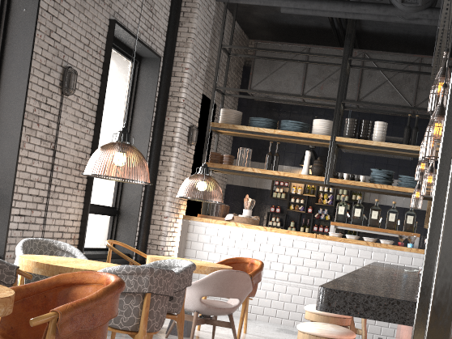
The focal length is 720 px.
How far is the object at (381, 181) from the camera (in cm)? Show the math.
Endpoints: (370, 180), (394, 181)
Real size ~ 34.9 cm
Size in the image = sqrt((394 - 370)**2 + (181 - 180)**2) = 24 px
Distance from the camera = focal length * real size / size in the image = 720 * 34.9 / 24 = 1047.0 cm
